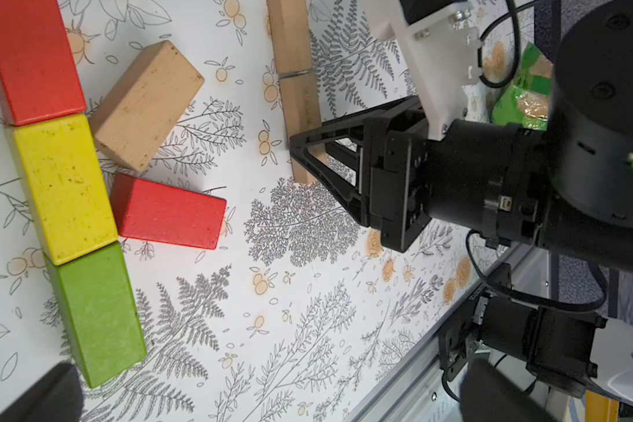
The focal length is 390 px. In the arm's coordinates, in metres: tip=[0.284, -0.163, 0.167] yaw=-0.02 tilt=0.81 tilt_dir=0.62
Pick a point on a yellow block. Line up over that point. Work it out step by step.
Yellow block: pixel (52, 147)
Where the gripper would land: (103, 267)
Error right in the image ≈ -0.022 m
Error up in the image ≈ 0.054 m
Image right, in the arm's axes = (cos(yaw), sin(yaw)) = (cos(-0.02), sin(-0.02)) = (1.000, -0.020)
Image up, in the arm's axes = (-sin(yaw), cos(yaw)) = (0.020, 1.000)
Move = error right × image right + error up × image up = -0.022 × (1.000, -0.020) + 0.054 × (0.020, 1.000) = (-0.021, 0.054) m
Goal = tip + move = (0.284, -0.163) + (-0.021, 0.054) = (0.263, -0.109) m
Length of the move = √((-0.021)² + 0.054²) = 0.058 m
Lined up before moving (within 0.02 m)? 0.058 ≥ 0.02, so no
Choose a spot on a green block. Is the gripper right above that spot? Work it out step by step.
Green block: pixel (91, 284)
Where the gripper would land: (103, 267)
Error right in the image ≈ -0.006 m
Error up in the image ≈ -0.007 m
Image right, in the arm's axes = (cos(yaw), sin(yaw)) = (cos(-0.02), sin(-0.02)) = (1.000, -0.020)
Image up, in the arm's axes = (-sin(yaw), cos(yaw)) = (0.020, 1.000)
Move = error right × image right + error up × image up = -0.006 × (1.000, -0.020) + (-0.007) × (0.020, 1.000) = (-0.006, -0.007) m
Goal = tip + move = (0.284, -0.163) + (-0.006, -0.007) = (0.278, -0.170) m
Length of the move = √((-0.006)² + (-0.007)²) = 0.009 m
Lined up (within 0.02 m)? 0.009 < 0.02, so yes
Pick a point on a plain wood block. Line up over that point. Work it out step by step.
Plain wood block: pixel (149, 98)
Where the gripper would land: (103, 267)
Error right in the image ≈ 0.021 m
Error up in the image ≈ 0.076 m
Image right, in the arm's axes = (cos(yaw), sin(yaw)) = (cos(-0.02), sin(-0.02)) = (1.000, -0.020)
Image up, in the arm's axes = (-sin(yaw), cos(yaw)) = (0.020, 1.000)
Move = error right × image right + error up × image up = 0.021 × (1.000, -0.020) + 0.076 × (0.020, 1.000) = (0.023, 0.076) m
Goal = tip + move = (0.284, -0.163) + (0.023, 0.076) = (0.307, -0.087) m
Length of the move = √(0.023² + 0.076²) = 0.079 m
Lined up before moving (within 0.02 m)? 0.079 ≥ 0.02, so no
